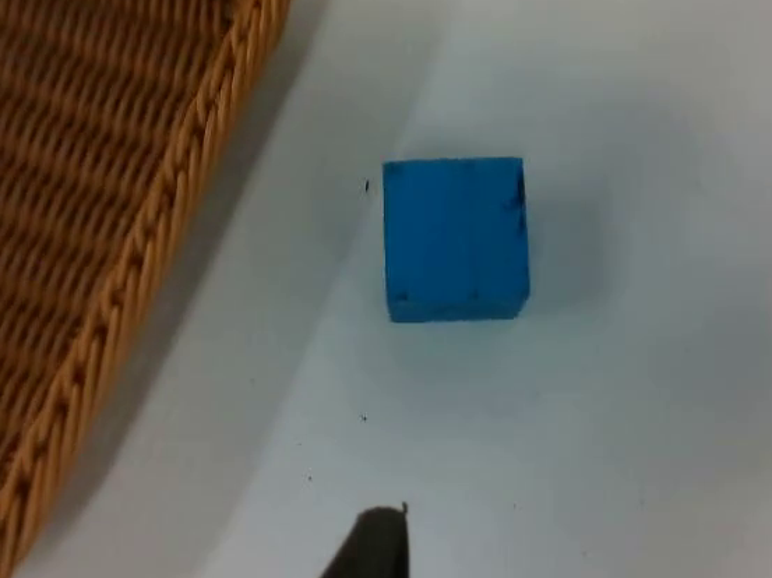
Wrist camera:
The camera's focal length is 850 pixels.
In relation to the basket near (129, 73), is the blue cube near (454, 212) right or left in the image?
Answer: right
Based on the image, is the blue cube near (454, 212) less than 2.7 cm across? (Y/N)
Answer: N
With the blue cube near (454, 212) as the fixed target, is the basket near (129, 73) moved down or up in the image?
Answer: down
